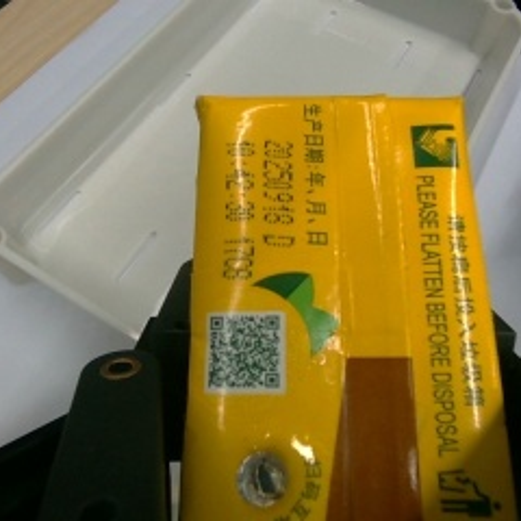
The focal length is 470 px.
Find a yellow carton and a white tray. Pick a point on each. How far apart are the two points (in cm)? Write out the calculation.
Yellow carton: pixel (348, 420), depth ~ 6.9 cm
White tray: pixel (85, 209), depth ~ 27.9 cm
Difference in the image plane ~ 13.2 cm
Depth difference = 27.9 - 6.9 = 21.0 cm
Total distance = sqrt(difference in the image plane**2 + depth difference**2) = sqrt(13.2**2 + 21.0**2) = 24.8 cm
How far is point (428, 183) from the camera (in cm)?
7.9
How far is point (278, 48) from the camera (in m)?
0.344
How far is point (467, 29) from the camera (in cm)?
33.8
